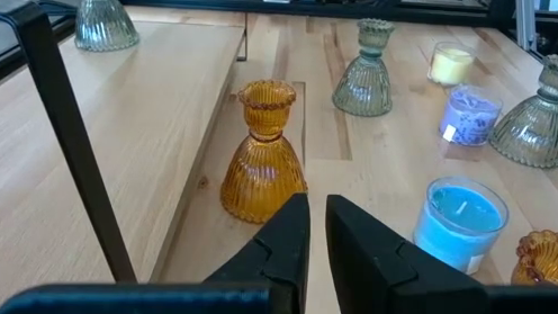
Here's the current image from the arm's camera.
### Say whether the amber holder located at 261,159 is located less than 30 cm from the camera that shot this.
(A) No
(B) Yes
B

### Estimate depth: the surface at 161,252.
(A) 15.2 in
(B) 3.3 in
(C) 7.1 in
C

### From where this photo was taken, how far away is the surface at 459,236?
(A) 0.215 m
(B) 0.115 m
A

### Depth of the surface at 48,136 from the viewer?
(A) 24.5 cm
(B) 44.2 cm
A

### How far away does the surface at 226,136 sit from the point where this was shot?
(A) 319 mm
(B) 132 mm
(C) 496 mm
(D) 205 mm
A

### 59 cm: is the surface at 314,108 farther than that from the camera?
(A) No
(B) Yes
A

